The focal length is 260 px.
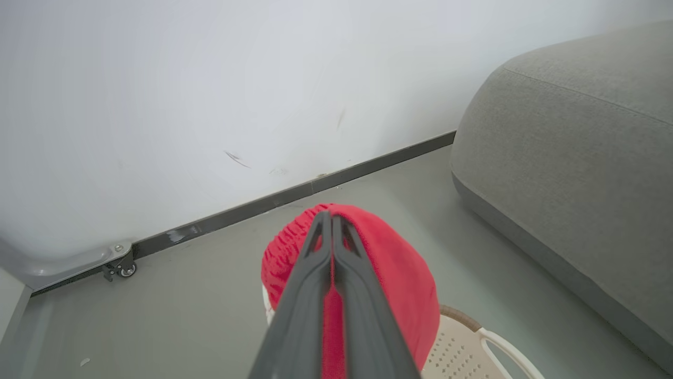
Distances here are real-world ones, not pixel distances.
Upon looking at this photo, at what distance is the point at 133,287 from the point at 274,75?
0.585m

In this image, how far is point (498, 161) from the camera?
464 mm

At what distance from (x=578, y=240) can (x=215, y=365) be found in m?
0.640

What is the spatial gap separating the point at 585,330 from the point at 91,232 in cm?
104.1

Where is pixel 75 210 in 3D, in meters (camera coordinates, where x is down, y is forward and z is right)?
(0.021, 0.527, -0.567)

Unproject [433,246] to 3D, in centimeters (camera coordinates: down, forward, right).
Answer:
(10.8, 60.1, 22.8)

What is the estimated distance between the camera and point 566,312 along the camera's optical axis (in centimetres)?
46.0

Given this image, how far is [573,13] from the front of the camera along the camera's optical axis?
75.3 centimetres

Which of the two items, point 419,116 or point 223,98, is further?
point 419,116

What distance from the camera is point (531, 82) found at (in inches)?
15.51

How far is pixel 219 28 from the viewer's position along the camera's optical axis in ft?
1.494

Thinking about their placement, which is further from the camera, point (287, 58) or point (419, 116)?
point (419, 116)

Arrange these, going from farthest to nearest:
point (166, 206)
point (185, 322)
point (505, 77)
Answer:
1. point (166, 206)
2. point (185, 322)
3. point (505, 77)

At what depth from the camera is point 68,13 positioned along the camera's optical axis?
0.362 m

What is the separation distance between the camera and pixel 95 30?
0.388 m

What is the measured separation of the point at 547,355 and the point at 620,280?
0.178 meters

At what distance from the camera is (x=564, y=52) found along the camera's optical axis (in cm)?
39.6

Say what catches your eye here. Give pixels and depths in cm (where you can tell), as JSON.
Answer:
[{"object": "red clothing", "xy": [399, 273]}, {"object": "dark skirting", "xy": [295, 192], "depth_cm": 74.0}]
